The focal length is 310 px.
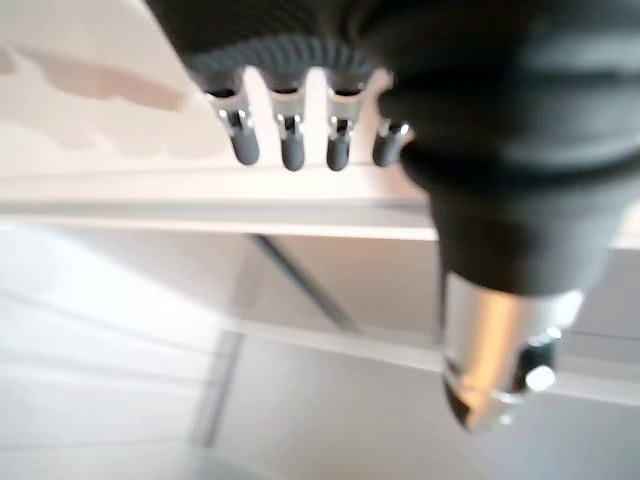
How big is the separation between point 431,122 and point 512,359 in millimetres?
78

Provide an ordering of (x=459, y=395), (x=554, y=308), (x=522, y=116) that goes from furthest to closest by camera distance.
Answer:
(x=459, y=395), (x=554, y=308), (x=522, y=116)

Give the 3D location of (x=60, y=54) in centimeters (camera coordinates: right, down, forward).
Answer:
(-21.5, -16.4, 25.0)

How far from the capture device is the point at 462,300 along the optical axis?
3.35 inches

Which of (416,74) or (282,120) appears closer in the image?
(416,74)

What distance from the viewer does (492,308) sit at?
0.263 ft

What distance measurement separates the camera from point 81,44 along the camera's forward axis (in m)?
0.24

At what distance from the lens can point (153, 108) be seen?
270mm

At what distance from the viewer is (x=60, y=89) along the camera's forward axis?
0.913ft

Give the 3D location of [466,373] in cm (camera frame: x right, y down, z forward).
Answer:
(5.0, 4.2, 11.3)

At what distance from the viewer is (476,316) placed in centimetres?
8.6

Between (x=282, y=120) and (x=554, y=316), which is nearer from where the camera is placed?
(x=554, y=316)

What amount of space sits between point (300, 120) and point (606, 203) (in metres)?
0.13

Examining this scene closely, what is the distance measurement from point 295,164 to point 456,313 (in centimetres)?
12.4

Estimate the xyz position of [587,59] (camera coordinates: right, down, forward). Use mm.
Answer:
(38, -29, 45)

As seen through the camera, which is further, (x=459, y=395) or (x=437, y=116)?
(x=459, y=395)

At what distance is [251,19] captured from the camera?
0.226ft

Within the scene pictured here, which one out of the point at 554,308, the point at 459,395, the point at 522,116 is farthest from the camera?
the point at 459,395

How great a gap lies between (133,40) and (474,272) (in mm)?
284

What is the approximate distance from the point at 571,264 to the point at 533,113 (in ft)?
0.11

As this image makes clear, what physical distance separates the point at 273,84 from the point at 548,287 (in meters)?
0.12

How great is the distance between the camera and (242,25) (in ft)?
0.23

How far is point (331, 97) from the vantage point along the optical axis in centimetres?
13.9
